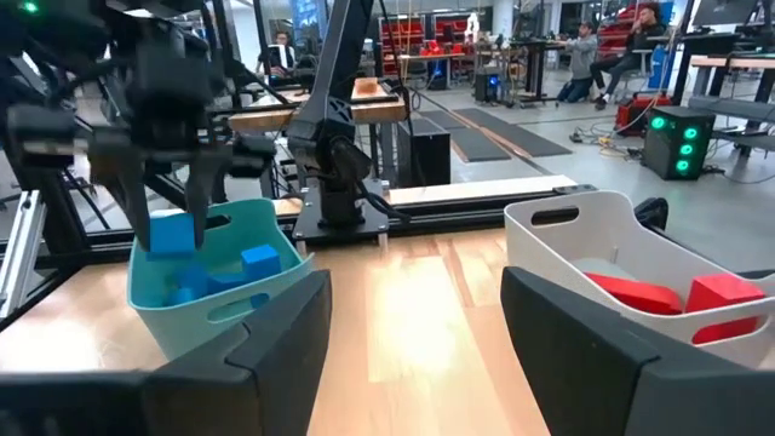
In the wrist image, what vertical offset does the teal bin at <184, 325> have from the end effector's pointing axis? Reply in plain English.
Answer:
The end-effector-frame vertical offset from the gripper line to the teal bin at <184, 325> comes out to 12.6 cm down.
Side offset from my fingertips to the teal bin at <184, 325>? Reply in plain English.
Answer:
Compared with the fingertips, the teal bin at <184, 325> sits off to the side by 16.3 cm left.
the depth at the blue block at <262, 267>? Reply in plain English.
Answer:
Judging by eye, the blue block at <262, 267> is 37.9 cm from the camera.
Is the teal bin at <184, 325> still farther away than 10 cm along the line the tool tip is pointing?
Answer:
yes
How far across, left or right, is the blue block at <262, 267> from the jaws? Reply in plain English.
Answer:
To line the gripper up with the blue block at <262, 267>, it needs to move 13.1 cm left.
